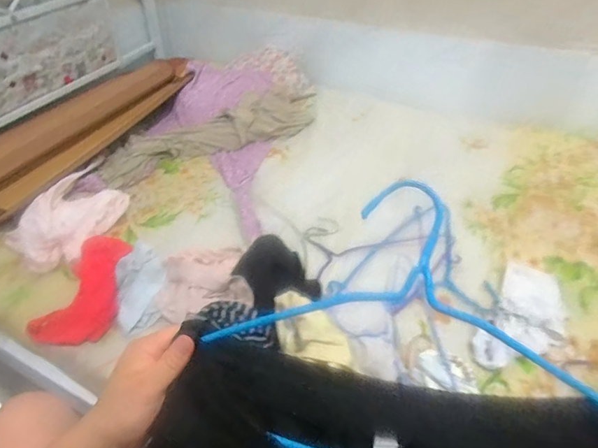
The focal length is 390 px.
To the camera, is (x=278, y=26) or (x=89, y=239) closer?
(x=89, y=239)

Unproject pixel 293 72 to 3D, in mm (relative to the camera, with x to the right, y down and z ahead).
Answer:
(-23, -551, 1395)

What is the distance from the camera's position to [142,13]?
5.044 feet

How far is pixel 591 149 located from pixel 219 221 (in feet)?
3.556

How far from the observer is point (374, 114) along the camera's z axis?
4.418 feet

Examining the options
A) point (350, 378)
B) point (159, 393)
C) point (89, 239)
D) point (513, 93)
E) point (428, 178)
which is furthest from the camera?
point (513, 93)

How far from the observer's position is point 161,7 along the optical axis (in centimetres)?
157.3

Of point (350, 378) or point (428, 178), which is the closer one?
point (350, 378)

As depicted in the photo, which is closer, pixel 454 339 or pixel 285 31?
pixel 454 339

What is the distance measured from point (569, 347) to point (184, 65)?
135.7 centimetres

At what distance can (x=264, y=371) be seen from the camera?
0.365 m

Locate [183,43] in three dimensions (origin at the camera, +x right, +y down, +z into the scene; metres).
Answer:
(-0.513, -0.800, 1.660)

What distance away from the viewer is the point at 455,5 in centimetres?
122.7

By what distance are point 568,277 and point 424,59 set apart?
84.7cm

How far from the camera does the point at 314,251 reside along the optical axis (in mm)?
842

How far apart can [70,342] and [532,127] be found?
1.354 m

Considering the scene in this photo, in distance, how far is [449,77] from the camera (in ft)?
4.389

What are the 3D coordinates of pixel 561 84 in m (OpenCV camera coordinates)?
(0.775, -0.420, 1.213)

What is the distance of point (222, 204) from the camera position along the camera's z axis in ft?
3.081

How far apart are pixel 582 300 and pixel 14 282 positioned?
109.3 centimetres

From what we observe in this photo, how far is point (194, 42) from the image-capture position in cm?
165.6

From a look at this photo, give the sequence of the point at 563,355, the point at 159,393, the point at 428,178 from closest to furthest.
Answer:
the point at 159,393, the point at 563,355, the point at 428,178

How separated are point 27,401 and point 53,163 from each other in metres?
0.667
